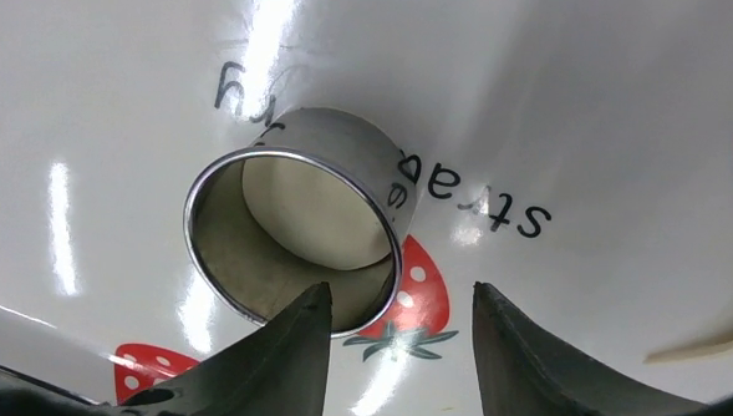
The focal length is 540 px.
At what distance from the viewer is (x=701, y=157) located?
0.14 meters

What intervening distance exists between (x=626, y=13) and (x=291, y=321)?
0.348 feet

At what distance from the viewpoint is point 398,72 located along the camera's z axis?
148 mm

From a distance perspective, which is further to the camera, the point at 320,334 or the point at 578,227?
the point at 578,227

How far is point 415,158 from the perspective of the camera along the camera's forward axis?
15.9cm

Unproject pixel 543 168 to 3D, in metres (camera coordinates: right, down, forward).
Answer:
(0.051, -0.011, 0.150)

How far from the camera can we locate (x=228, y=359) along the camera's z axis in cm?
9.3

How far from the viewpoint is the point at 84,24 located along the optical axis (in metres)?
0.17

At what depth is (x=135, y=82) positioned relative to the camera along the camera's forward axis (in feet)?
0.56

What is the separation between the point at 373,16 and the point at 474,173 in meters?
0.05

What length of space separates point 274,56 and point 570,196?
0.09m

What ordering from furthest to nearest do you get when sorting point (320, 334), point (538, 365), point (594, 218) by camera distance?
point (594, 218)
point (320, 334)
point (538, 365)

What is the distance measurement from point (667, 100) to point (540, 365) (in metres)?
0.09

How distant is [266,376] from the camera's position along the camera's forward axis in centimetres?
8.4

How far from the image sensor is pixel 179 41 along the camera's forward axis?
16.1 cm

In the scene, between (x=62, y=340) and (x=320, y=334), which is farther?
(x=62, y=340)

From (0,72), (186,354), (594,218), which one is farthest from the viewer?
(186,354)

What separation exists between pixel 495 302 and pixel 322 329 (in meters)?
0.04

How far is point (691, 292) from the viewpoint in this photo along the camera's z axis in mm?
156

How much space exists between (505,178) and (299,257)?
74 mm

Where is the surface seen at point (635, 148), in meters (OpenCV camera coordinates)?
(0.073, -0.016, 0.141)

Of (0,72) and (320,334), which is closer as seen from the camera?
(320,334)

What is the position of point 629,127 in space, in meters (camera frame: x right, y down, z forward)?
(0.070, -0.021, 0.139)
